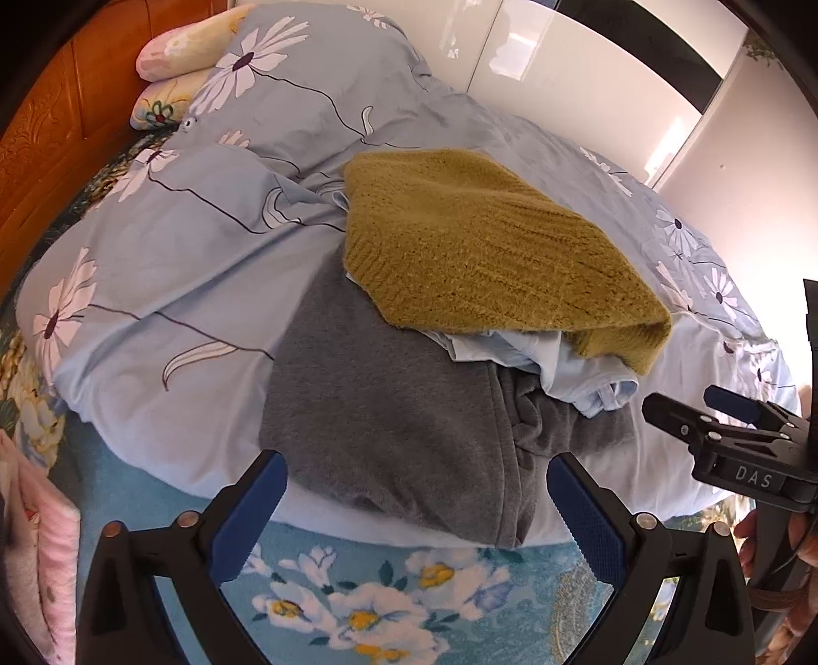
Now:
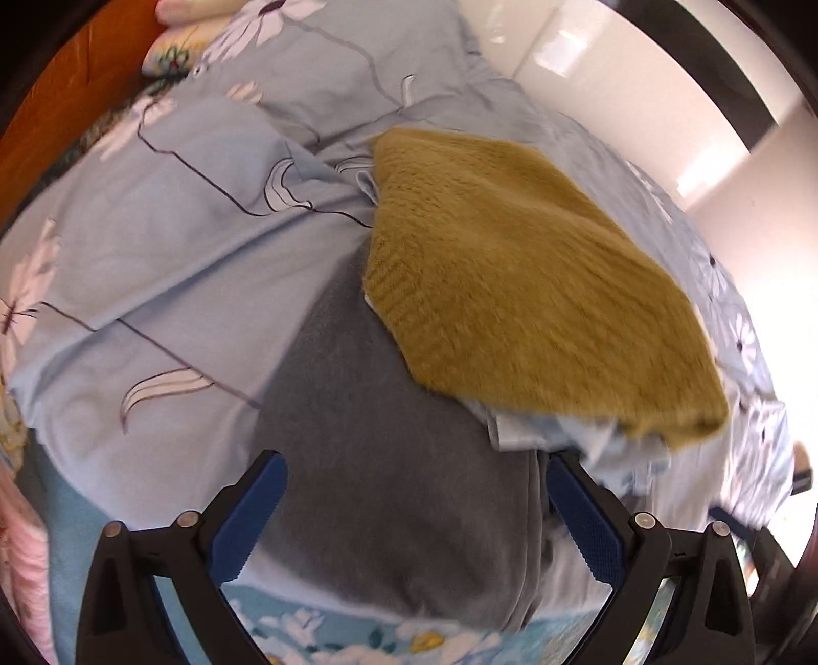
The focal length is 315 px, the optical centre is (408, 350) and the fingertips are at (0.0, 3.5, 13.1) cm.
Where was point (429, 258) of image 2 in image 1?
[385, 234]
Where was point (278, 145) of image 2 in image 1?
[268, 178]
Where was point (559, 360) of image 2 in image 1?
[488, 287]
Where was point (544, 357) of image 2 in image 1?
[475, 285]
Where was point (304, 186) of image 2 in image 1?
[292, 208]
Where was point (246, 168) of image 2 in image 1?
[246, 197]
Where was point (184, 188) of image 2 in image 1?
[201, 215]
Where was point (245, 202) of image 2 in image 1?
[248, 224]
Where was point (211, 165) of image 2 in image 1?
[219, 197]
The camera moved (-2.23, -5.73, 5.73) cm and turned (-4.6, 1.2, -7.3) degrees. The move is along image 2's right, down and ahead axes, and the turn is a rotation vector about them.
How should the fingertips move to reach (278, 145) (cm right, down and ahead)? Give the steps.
Match in image 1: (268, 178)
Lens distortion: too large to triangulate
Depth by eye: about 22.0 cm
Right of the camera: about -11.7 cm
Down from the camera: about -18.4 cm
Offset = (right, down, depth) - fingertips = (-11.7, -18.4, 22.0) - (0.0, 3.5, 13.1) = (-11.7, -21.9, 8.9) cm
Would the fingertips close on that exact spot? no
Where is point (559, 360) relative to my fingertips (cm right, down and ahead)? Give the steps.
Match in image 1: (488, 287)
Lens distortion: small
With the camera's turn undone = (488, 287) rotated by (4.6, -1.2, 7.3) degrees = (491, 271)
Parallax in y = 271 - 360 = -89 px
Pixels from centre = 271 - 350 = -79 px
Depth = (focal length * move down - pixels from centre * move ahead) / parallax = (315 * (-5.73) - (-79) * 5.73) / (-89) = (-1804.95 - (-452.67)) / (-89) = -1352.28 / (-89) = 15.2 cm
Right of the camera: about 7.9 cm
Down from the camera: about 0.5 cm
Offset = (right, down, depth) - fingertips = (7.9, 0.5, 15.2) - (0.0, 3.5, 13.1) = (7.9, -3.0, 2.1) cm
Would the fingertips close on that exact spot? no
